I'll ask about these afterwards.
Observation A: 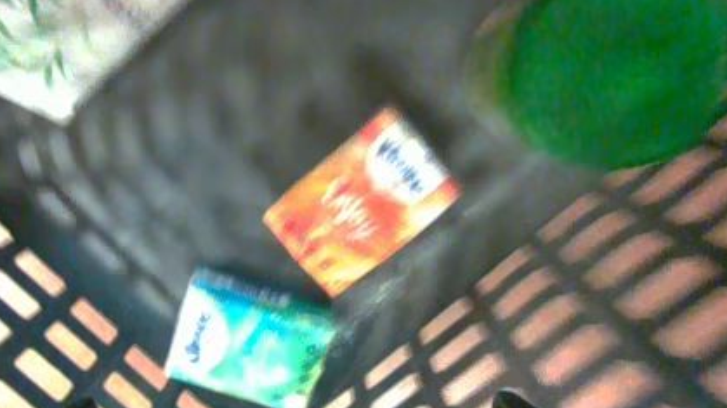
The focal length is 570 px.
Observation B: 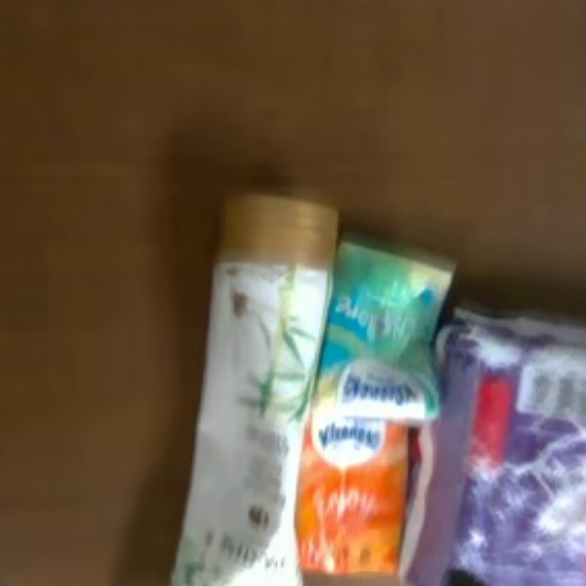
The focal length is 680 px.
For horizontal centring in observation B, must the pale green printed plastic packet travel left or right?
Left.
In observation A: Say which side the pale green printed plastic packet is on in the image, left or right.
Left.
